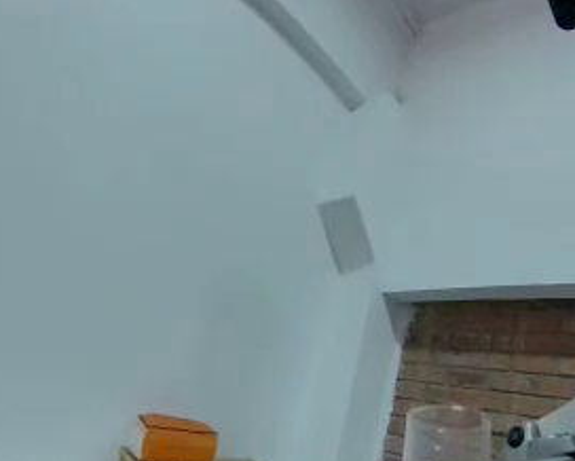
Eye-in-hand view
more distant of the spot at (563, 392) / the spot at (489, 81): the spot at (489, 81)
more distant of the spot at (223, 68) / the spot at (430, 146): the spot at (430, 146)
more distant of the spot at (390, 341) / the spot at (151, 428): the spot at (390, 341)
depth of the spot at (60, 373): 50.2 centimetres
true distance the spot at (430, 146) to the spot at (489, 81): 37.0 centimetres
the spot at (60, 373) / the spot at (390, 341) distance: 84.5 centimetres
